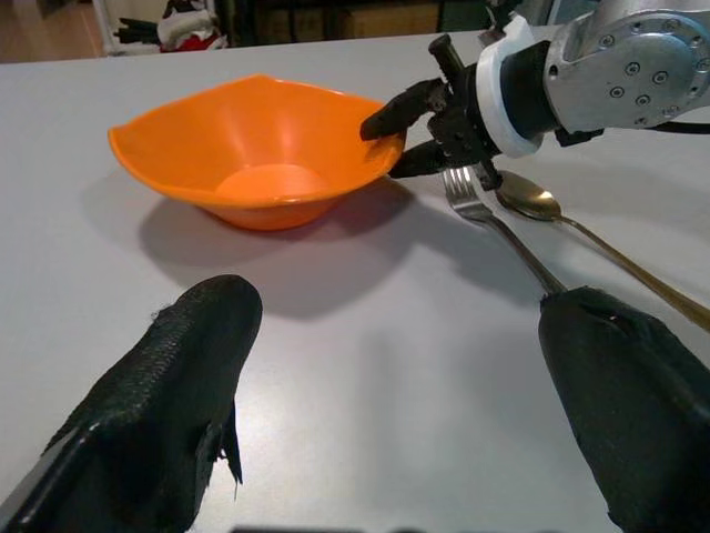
### Straight-line distance, the surface at <353, 268> to the surface at <295, 178>?
A. 11.1cm B. 75.0cm C. 21.0cm D. 39.7cm
A. 11.1cm

### Camera distance of the surface at <375, 152>?
A. 31.2cm B. 17.6cm C. 55.5cm D. 9.9cm
A. 31.2cm

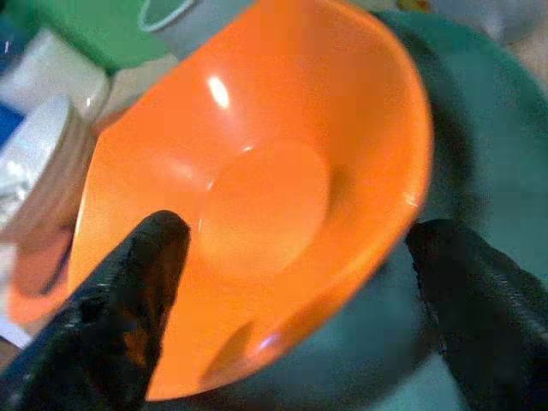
### Straight-line distance, the surface at <422, 224> to the surface at <517, 379>?
A. 4.0cm B. 6.9cm
A. 4.0cm

### Camera distance of the surface at <422, 224>?
A. 4.9cm B. 9.2cm
B. 9.2cm

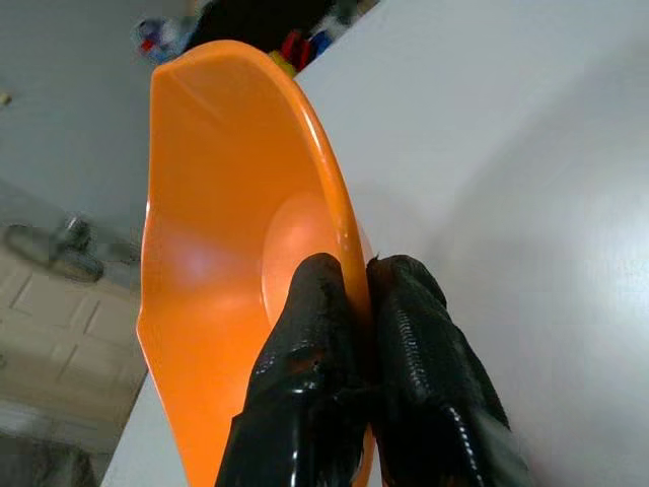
### Straight-line distance, the surface at <253, 374> to the surface at <563, 103>?
A. 74.6cm B. 52.7cm C. 26.3cm D. 37.2cm
C. 26.3cm

### Camera distance of the surface at <509, 282>?
A. 21.7cm B. 62.5cm C. 36.8cm
A. 21.7cm

